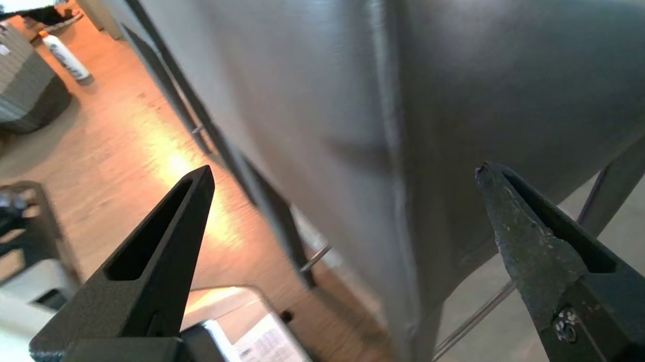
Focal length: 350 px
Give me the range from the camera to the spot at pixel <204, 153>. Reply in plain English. 4.1 ft.
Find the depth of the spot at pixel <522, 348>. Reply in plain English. Its depth is about 2.2 ft.
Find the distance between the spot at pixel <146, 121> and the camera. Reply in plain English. It's roughly 4.8 ft from the lens.
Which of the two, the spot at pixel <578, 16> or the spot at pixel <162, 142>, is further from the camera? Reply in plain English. It would be the spot at pixel <162, 142>.
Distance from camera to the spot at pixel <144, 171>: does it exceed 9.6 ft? no
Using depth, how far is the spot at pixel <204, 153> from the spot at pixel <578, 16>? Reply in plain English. Somewhere around 3.7 ft.
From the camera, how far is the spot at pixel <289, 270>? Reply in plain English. Roughly 2.9 ft from the viewpoint.
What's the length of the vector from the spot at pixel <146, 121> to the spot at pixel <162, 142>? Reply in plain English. It's about 0.7 ft.
